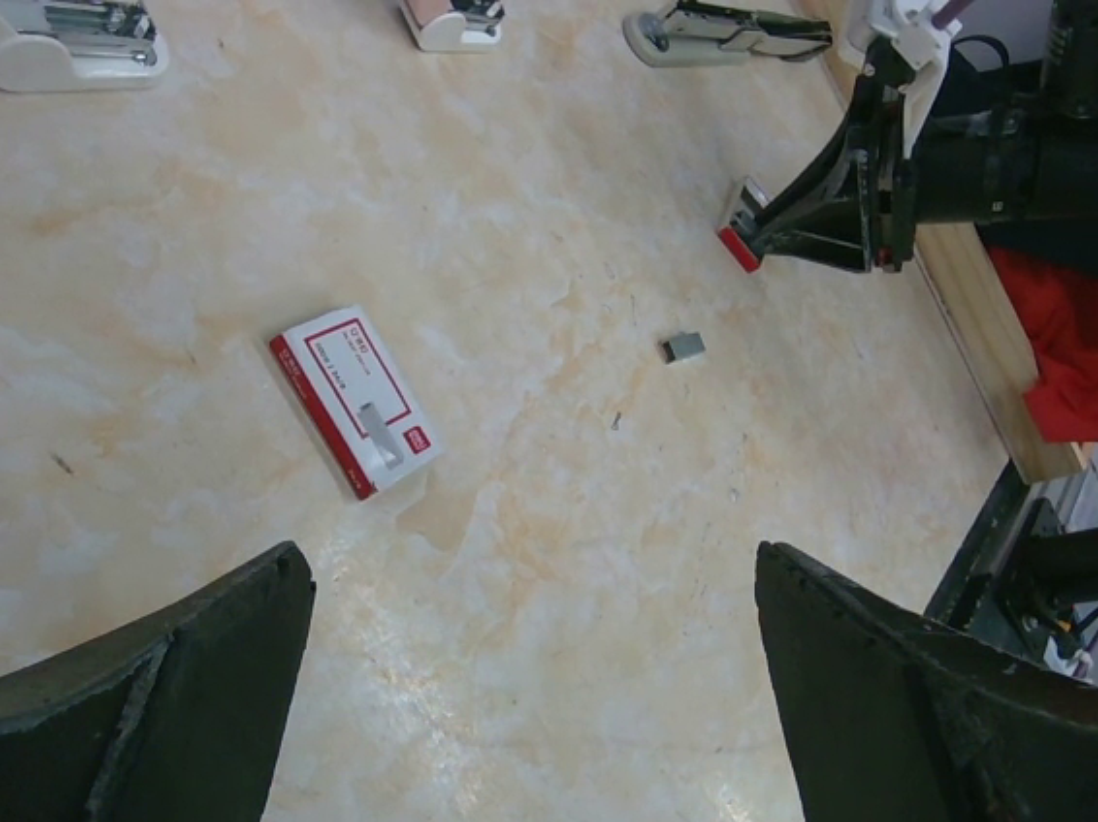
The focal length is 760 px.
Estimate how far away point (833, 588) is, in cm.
11.5
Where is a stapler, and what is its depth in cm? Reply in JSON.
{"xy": [30, 43], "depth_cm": 23.7}
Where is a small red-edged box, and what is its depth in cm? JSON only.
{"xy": [336, 363], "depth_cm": 28.6}
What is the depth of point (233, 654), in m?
0.112
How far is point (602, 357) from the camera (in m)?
0.400
